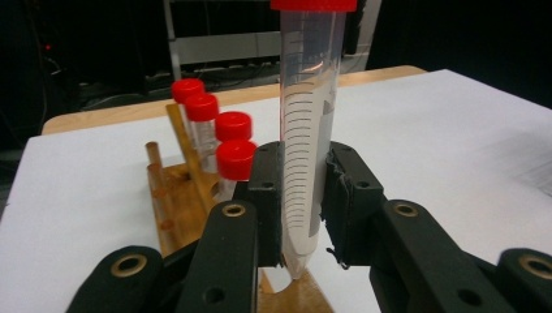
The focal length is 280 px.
- How much more remote from the camera is the point at (115, 44) than the point at (496, 114), in centimetres? A rough figure will do. Return JSON.
- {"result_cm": 100}
- If I'm looking through this camera, how far away is the point at (327, 172), in centimetres? A rough figure will do. Return JSON.
- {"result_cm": 9}
- Is the point at (180, 133) nearer the camera than the point at (203, 178), or is it the reverse? Return JSON.
- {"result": "point at (203, 178)"}
- I need to know if the point at (315, 74) is closer than 17 centimeters to the camera. Return JSON.
- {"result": true}
- From this vantage point, how far off is the point at (361, 97), in centimetres? A rough figure will do. Return JSON.
- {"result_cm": 51}
- What's the as-the-crow-flies distance from the point at (315, 74) to the point at (115, 44), in centimetres? A rough figure will do. Return JSON.
- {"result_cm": 176}
